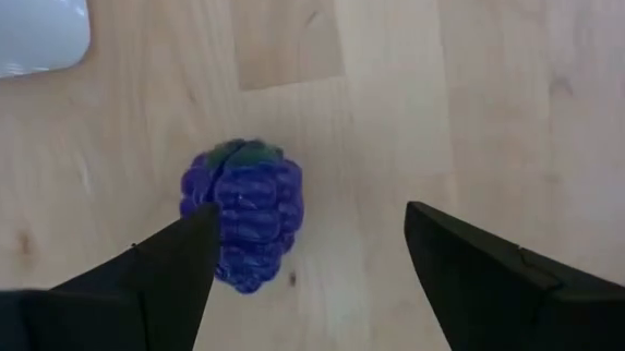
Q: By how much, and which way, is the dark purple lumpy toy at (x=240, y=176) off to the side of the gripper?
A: left by 2.3 centimetres
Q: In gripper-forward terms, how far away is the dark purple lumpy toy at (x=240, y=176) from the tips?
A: 1.4 centimetres
